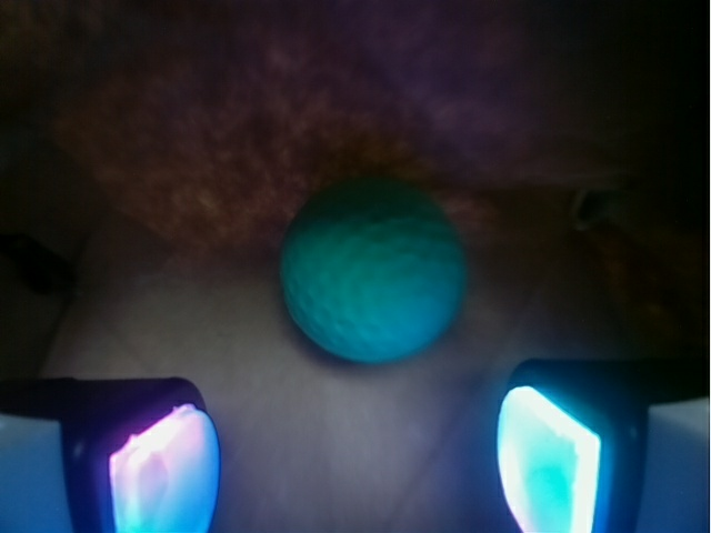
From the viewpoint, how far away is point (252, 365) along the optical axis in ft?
0.32

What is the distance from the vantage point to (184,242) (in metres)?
0.11

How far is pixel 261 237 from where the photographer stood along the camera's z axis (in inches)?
4.42
